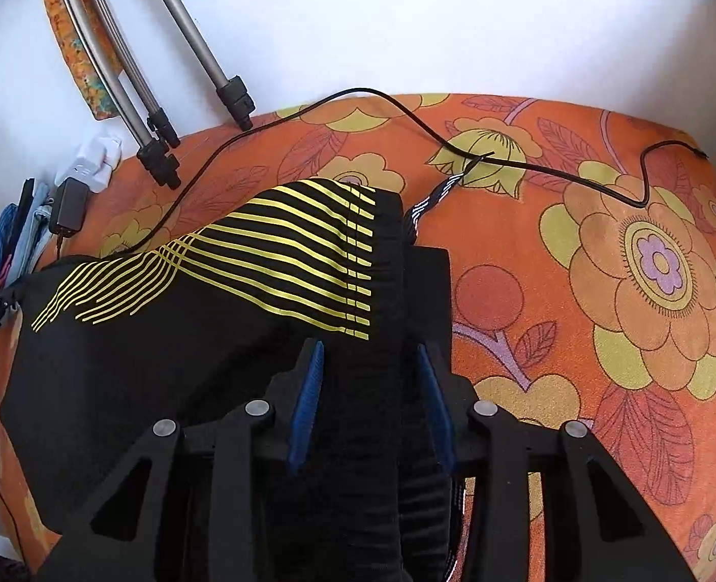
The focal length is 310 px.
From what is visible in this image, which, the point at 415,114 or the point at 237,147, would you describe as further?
the point at 237,147

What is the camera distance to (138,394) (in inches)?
5.66

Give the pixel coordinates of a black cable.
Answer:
(516, 164)

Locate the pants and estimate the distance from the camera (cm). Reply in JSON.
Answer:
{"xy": [159, 355], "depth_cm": 15.4}

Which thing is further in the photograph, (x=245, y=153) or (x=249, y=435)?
(x=245, y=153)

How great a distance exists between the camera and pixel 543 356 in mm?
123

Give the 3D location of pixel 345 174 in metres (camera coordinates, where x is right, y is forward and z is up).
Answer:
(-0.009, 0.198, 0.077)

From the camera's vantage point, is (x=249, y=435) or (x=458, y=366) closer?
(x=249, y=435)

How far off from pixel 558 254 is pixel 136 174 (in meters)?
0.413

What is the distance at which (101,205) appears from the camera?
27.7cm

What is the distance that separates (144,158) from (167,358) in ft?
0.542

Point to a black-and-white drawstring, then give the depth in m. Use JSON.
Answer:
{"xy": [434, 200], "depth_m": 0.170}

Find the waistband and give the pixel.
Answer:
(389, 304)

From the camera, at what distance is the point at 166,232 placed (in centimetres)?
21.3

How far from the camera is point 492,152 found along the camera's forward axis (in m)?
0.181

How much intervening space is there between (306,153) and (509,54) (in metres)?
0.190

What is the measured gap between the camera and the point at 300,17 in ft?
0.570

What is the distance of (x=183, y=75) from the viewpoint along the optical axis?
0.219 metres

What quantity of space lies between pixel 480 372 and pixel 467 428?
0.190ft

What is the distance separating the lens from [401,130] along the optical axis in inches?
8.25

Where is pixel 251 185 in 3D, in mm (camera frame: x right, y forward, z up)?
(-80, 213, 77)
